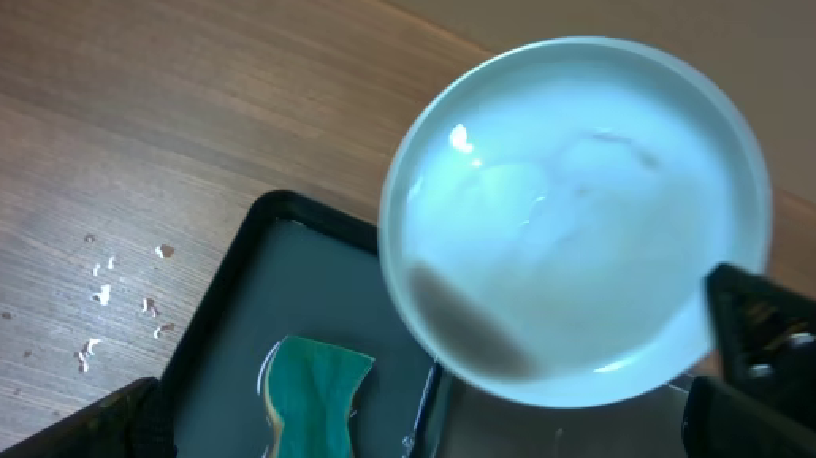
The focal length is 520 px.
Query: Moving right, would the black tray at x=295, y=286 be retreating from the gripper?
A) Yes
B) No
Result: B
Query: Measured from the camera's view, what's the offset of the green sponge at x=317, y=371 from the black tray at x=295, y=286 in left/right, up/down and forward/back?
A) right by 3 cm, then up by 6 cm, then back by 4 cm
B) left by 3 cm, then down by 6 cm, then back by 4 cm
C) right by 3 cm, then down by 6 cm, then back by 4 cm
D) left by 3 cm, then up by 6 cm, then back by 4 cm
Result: C
